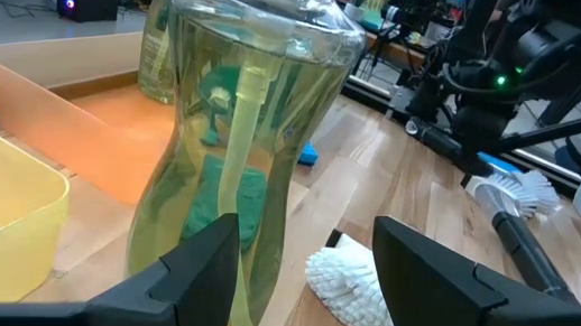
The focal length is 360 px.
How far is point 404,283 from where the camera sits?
0.279 ft

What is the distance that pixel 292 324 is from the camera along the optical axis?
0.815ft

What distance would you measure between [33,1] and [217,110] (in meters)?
4.098

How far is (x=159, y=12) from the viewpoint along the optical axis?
0.410 meters

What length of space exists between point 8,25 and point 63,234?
3269 millimetres

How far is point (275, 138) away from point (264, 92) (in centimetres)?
1.8

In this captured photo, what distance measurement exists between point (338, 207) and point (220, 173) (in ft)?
0.950

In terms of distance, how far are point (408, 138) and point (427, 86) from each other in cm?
10.4

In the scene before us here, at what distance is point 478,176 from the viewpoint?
54.9 cm

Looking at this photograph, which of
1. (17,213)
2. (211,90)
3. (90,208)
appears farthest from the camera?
(90,208)

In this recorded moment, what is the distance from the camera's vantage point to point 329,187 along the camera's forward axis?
0.432 metres

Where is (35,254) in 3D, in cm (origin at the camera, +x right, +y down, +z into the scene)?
(-14.4, 5.2, 19.8)

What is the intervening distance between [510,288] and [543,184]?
60.9cm

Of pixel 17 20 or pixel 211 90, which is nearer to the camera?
pixel 211 90

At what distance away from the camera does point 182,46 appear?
104mm

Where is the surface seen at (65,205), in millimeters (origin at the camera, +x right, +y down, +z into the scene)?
(-129, 24, 203)

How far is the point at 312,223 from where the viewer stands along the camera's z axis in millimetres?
357

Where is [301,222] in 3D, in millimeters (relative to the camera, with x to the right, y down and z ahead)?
(10, 58, 352)

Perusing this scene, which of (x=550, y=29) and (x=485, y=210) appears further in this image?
(x=485, y=210)

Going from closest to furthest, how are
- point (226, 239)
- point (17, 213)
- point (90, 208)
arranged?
1. point (226, 239)
2. point (17, 213)
3. point (90, 208)

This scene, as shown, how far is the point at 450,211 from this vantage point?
1.566ft

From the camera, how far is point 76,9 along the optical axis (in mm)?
3070

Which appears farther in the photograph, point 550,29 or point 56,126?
point 550,29
